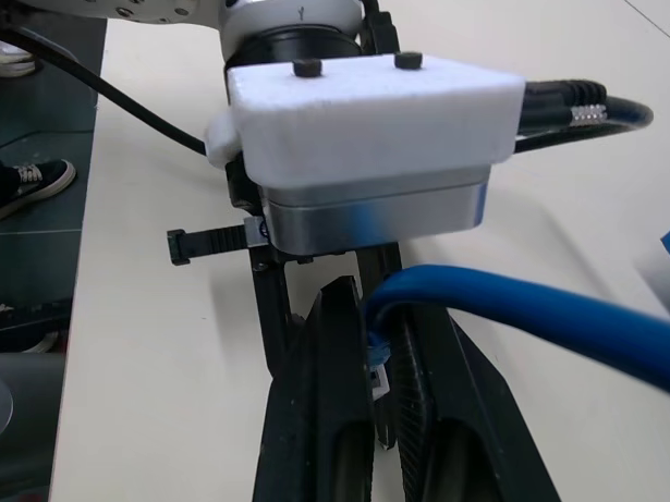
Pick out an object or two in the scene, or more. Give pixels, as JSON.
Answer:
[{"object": "blue cable", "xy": [504, 309]}]

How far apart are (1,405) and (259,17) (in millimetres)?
306

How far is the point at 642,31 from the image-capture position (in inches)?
12.51

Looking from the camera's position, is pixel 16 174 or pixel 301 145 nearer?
pixel 301 145

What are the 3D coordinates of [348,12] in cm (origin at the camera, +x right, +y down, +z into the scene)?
(0.4, -7.5, 13.5)

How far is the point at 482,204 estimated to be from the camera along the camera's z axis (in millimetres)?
83

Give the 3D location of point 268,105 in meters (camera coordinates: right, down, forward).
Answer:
(-0.010, -0.022, 0.065)

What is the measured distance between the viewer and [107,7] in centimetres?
17.1

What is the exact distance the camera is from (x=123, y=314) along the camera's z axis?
18.6 centimetres

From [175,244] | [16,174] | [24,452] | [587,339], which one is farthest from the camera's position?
[16,174]

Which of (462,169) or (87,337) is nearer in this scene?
(462,169)

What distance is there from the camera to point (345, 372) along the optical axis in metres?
0.07

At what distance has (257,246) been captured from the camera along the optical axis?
0.13 metres

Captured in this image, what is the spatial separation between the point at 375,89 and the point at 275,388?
49 mm

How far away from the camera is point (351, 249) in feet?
0.27

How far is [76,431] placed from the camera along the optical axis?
160 mm

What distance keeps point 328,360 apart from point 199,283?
140 millimetres

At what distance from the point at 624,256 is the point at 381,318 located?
18.4 cm
